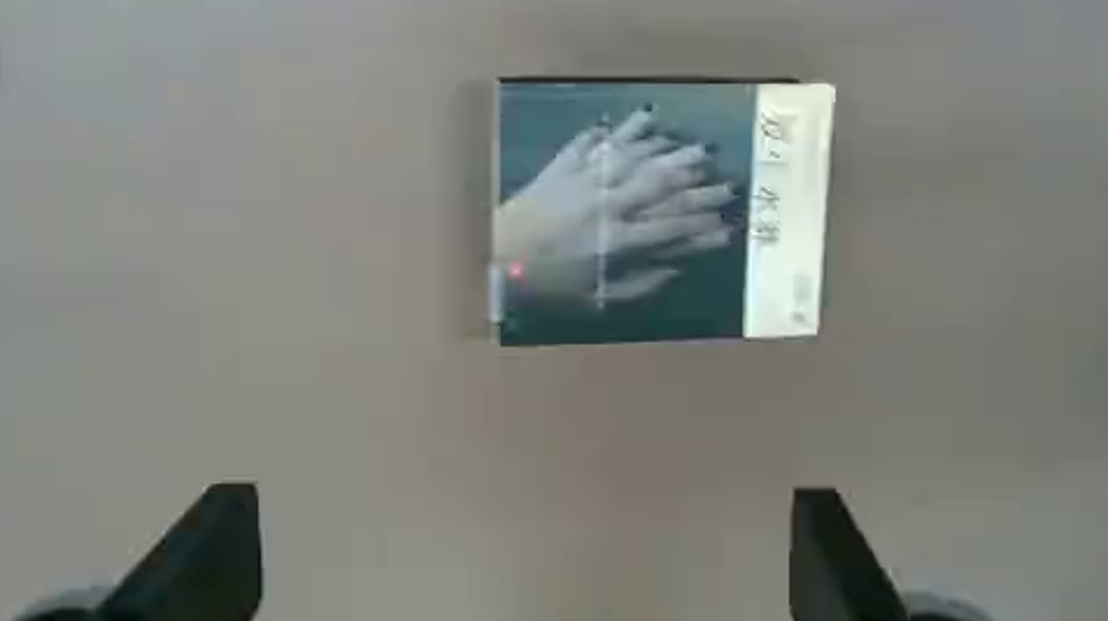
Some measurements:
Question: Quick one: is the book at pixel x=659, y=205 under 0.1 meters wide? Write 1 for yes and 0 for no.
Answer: 0

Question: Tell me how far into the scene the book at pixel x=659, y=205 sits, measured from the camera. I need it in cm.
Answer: Maybe 55.6 centimeters.

